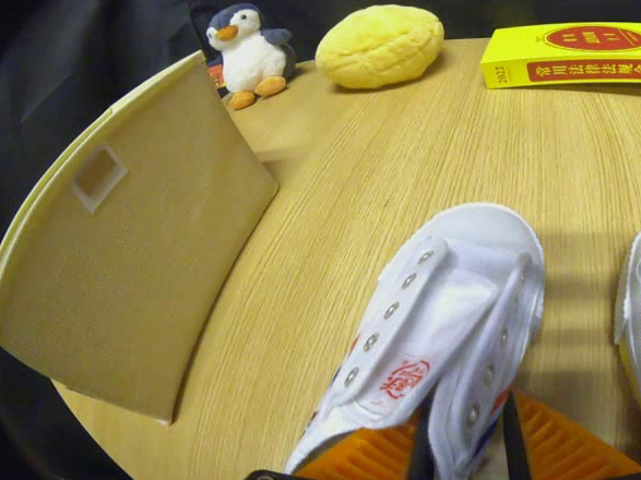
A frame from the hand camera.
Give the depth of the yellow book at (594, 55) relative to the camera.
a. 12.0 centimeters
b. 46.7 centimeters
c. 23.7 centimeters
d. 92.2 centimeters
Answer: c
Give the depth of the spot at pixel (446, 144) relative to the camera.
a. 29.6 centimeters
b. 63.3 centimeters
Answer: a
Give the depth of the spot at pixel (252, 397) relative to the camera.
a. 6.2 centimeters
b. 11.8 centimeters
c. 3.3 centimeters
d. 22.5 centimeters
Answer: d
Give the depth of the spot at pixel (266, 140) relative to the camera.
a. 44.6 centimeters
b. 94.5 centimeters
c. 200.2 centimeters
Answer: a
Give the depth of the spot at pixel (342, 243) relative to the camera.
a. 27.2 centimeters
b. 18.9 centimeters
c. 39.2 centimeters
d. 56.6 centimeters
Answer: a
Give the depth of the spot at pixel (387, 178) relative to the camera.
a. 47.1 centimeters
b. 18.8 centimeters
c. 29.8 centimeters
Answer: c
